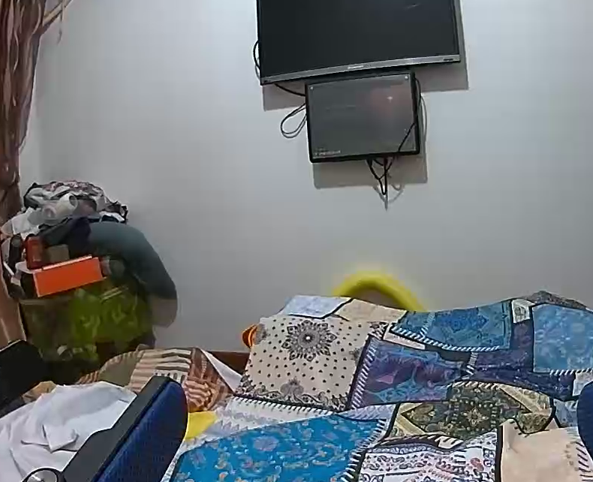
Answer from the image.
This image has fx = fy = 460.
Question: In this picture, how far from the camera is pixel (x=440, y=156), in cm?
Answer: Approximately 156.2 cm.

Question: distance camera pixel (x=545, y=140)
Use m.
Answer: I'd say 1.426 m.

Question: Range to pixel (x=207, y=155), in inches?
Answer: The depth is 73.1 in.

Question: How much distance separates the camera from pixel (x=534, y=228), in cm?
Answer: It's roughly 149.3 cm from the lens.

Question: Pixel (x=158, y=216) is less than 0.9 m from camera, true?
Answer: no

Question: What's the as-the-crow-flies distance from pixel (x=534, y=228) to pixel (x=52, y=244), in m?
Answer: Roughly 1.817 m.

